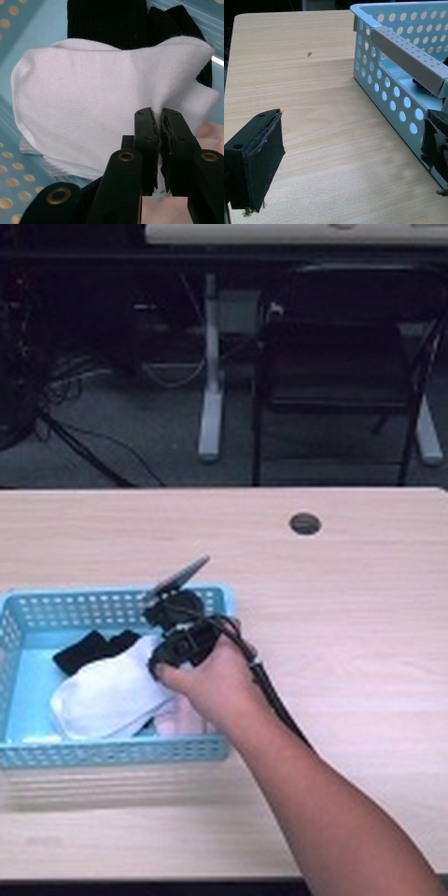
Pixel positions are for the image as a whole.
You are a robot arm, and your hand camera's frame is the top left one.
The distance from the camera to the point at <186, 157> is 7.1 cm.
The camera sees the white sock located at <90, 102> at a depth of 12.2 cm.
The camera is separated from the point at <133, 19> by 15.8 cm.
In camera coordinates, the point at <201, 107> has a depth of 9.3 cm.
